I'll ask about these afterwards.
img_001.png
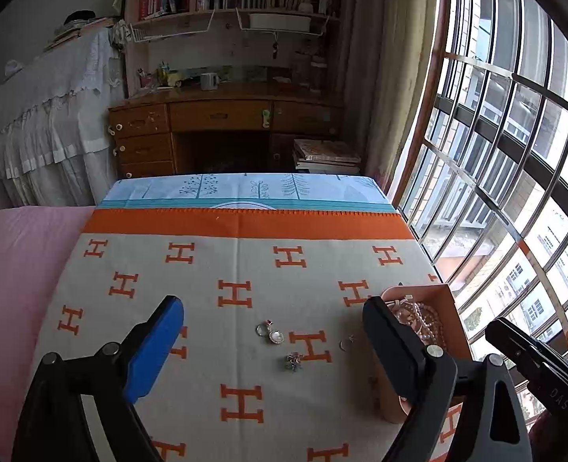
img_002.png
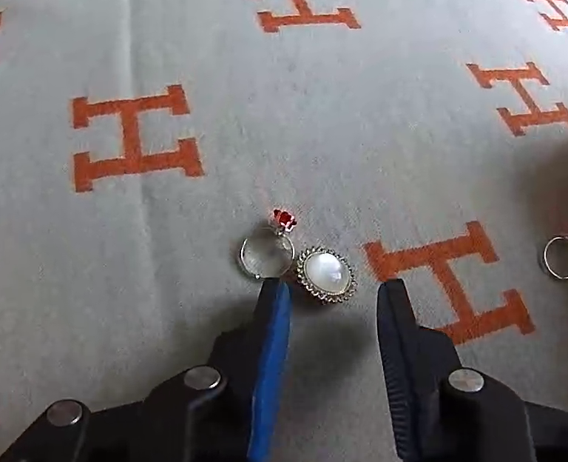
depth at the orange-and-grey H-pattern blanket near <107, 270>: 132mm
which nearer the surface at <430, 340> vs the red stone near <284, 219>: The surface at <430, 340>
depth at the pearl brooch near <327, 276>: 134mm
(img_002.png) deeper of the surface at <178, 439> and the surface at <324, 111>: The surface at <324, 111>
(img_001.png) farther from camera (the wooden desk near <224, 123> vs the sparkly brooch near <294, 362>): The wooden desk
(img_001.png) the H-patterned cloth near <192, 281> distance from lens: 325mm
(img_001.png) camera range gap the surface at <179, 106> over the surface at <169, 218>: 535mm
